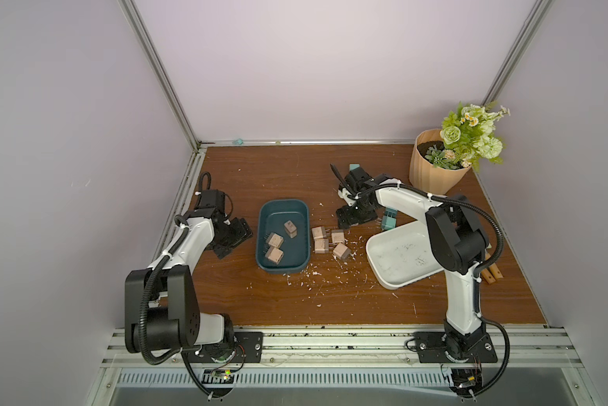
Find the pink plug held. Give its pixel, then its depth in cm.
(274, 239), 91.6 cm
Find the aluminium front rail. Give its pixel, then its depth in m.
(533, 348), 0.757 m
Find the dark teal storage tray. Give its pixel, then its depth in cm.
(273, 214), 99.5 cm
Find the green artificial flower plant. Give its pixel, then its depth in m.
(467, 134), 0.871 m
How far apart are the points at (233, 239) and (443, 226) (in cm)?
53.9
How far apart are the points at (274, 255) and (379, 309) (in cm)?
34.6
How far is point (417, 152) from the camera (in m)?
0.956
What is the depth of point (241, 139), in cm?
128.7
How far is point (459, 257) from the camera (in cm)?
53.0
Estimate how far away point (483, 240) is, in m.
0.553
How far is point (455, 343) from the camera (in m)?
0.645
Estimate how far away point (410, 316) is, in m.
0.799
